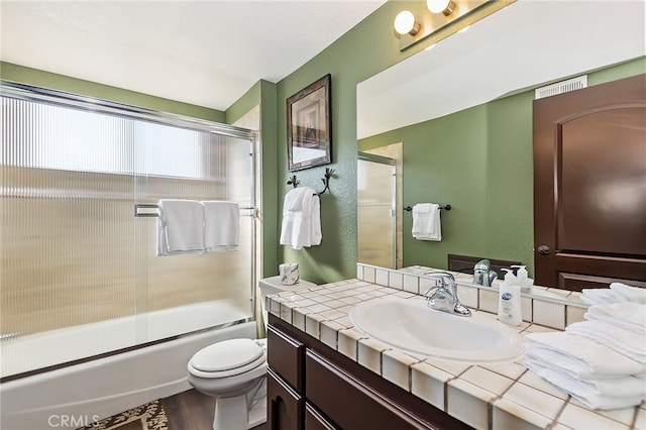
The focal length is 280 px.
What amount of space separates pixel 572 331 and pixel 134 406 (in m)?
2.30

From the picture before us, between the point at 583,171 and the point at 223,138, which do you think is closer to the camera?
the point at 583,171

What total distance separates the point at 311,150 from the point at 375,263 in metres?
0.94

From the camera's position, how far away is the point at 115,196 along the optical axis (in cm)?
183

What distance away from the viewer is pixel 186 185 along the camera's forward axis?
2.07m

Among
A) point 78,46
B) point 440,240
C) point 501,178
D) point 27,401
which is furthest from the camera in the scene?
point 78,46

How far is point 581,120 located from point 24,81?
3.37 m

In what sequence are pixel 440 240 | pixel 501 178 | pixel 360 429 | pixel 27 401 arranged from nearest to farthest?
pixel 360 429 → pixel 501 178 → pixel 440 240 → pixel 27 401

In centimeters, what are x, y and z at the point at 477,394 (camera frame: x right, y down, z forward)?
(30, 34, 53)

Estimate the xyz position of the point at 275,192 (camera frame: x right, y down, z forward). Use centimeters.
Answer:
(-41, -20, 238)

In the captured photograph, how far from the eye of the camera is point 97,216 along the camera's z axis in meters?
1.79

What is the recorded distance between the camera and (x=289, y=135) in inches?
86.6

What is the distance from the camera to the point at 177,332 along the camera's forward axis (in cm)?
201

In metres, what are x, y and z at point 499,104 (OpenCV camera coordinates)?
(0.65, -0.41, 1.02)

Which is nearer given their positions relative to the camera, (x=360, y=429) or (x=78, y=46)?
(x=360, y=429)

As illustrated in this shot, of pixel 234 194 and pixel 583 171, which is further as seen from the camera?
pixel 234 194

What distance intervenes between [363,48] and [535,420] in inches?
67.9

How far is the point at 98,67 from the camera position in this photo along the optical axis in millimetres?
2129

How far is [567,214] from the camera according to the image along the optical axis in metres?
0.87

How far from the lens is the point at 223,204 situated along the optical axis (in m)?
2.15

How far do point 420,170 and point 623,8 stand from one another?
2.42 feet

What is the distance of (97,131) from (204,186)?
2.34 feet

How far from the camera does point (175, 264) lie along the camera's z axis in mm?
2080
